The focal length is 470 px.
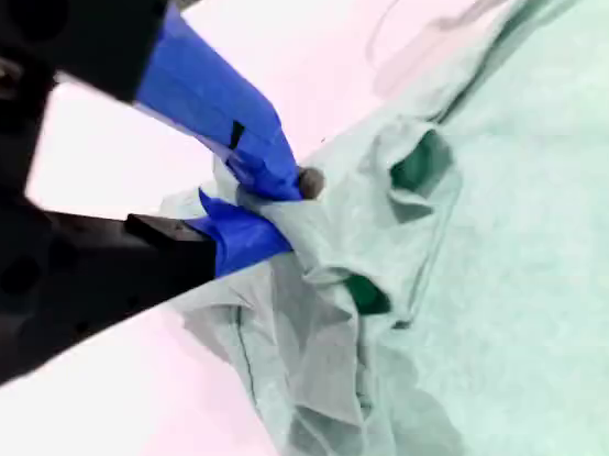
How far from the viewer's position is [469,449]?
0.14 meters

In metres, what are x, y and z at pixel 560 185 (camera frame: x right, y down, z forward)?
(0.095, -0.018, 0.172)

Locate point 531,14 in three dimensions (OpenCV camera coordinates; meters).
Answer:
(0.114, -0.118, 0.234)

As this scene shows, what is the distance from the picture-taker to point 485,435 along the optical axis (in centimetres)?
13.7

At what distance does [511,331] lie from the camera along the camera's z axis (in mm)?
152

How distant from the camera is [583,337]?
139 millimetres

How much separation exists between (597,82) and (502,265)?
0.09 meters

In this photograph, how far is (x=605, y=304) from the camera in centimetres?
14.1

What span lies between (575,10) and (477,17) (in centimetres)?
6.8

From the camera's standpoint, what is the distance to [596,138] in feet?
0.57

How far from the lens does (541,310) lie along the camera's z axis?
151mm

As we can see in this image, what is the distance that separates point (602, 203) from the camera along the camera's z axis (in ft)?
0.52

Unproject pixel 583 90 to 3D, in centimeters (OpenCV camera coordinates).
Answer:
(11.4, -6.2, 18.9)

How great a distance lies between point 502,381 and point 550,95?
5.33 inches

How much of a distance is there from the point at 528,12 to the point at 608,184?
0.13 meters

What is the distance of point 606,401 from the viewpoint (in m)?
0.13
